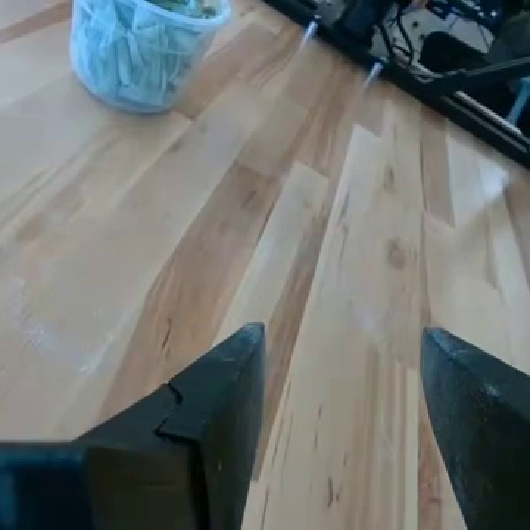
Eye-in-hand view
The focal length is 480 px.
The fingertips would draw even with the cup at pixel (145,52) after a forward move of 25 cm.
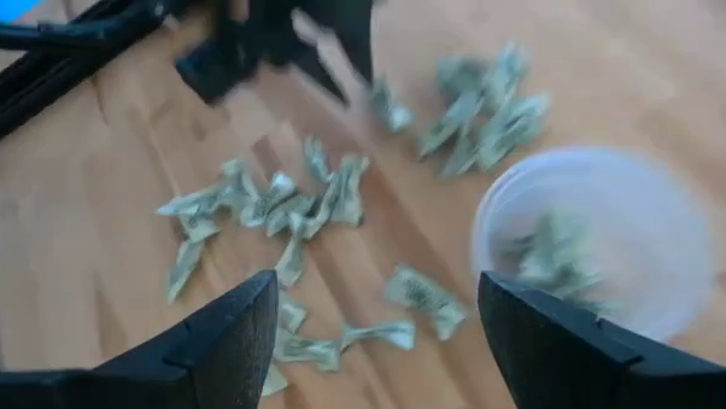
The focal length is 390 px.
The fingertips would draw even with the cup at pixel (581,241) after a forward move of 15 cm.
